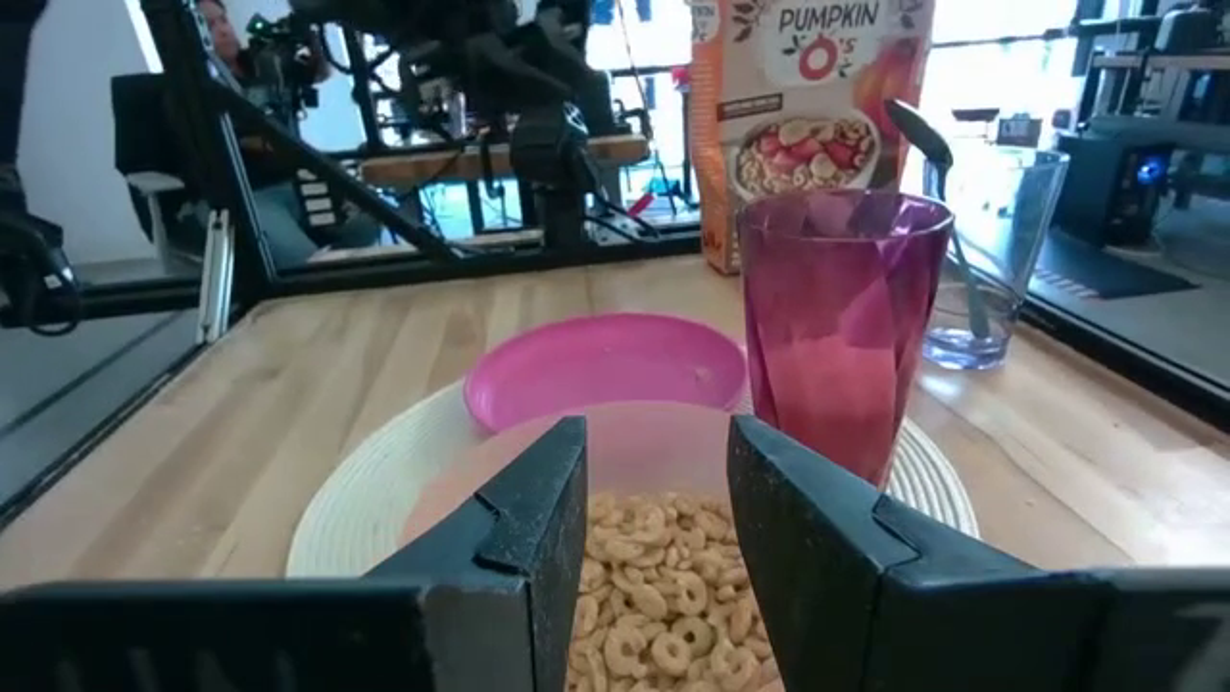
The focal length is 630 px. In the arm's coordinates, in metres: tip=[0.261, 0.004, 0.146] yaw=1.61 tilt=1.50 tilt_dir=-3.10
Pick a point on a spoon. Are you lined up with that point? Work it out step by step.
Spoon: pixel (908, 118)
Spot straight below the gripper: below the image
Offset right in the image ≈ 0.180 m
Offset up in the image ≈ 0.326 m
Image right, in the arm's axes = (cos(yaw), sin(yaw)) = (cos(1.61), sin(1.61)) = (-0.039, 0.999)
Image up, in the arm's axes = (-sin(yaw), cos(yaw)) = (-0.999, -0.039)
Move = offset right * image right + offset up * image up = 0.180 * (-0.039, 0.999) + 0.326 * (-0.999, -0.039) = (-0.333, 0.167) m
New position = tip + move = (0.261, 0.004) + (-0.333, 0.167) = (-0.072, 0.171) m
Length of the move = sqrt((-0.333)^2 + 0.167^2) = 0.373 m
Lined up (within 0.02 m)? 0.373 >= 0.02, so no
